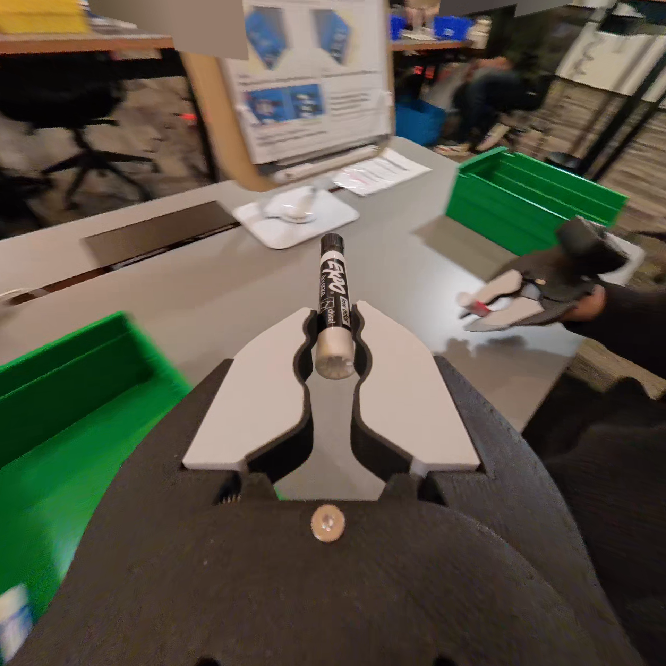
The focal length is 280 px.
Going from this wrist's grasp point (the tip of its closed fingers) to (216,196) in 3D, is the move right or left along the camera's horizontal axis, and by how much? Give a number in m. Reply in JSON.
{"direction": "left", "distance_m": 0.257}

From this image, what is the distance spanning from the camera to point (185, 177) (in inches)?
79.32

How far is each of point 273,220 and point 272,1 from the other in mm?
295

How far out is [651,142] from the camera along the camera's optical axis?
11.535 ft

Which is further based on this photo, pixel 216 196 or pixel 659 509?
pixel 216 196

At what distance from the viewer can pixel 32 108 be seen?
4.362 feet

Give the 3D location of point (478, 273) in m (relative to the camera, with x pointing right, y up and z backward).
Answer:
(0.282, 0.115, -0.540)

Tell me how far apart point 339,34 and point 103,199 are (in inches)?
80.05

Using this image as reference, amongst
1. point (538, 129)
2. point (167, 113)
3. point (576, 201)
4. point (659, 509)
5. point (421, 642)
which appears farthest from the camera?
point (538, 129)

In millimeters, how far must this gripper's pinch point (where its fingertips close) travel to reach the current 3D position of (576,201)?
773

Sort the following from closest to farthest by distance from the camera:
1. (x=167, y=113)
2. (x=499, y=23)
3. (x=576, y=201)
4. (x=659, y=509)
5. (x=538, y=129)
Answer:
1. (x=659, y=509)
2. (x=576, y=201)
3. (x=499, y=23)
4. (x=167, y=113)
5. (x=538, y=129)

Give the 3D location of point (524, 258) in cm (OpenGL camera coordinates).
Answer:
(25.3, 9.9, -36.9)

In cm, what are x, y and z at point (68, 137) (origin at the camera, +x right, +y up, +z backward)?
(-211.4, 155.8, -223.1)

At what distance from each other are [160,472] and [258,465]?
0.021 m

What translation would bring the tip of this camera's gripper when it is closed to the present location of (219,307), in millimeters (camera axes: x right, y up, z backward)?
(-174, 31, -287)

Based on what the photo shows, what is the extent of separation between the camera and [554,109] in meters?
3.503

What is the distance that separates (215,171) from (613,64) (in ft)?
21.577

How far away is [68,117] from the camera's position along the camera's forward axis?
143.5 centimetres

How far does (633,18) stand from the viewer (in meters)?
1.250

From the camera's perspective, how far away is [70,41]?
3.350 ft

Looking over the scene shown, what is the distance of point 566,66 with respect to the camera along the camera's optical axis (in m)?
4.164

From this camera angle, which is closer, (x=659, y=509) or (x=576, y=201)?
(x=659, y=509)

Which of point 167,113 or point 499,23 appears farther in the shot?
point 167,113

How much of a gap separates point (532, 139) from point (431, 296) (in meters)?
4.011

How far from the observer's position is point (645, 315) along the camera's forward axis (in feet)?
1.178

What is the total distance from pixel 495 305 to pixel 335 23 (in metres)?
0.487

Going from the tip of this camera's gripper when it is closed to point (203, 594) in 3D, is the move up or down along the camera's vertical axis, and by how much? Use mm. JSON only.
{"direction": "down", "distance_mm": 48}
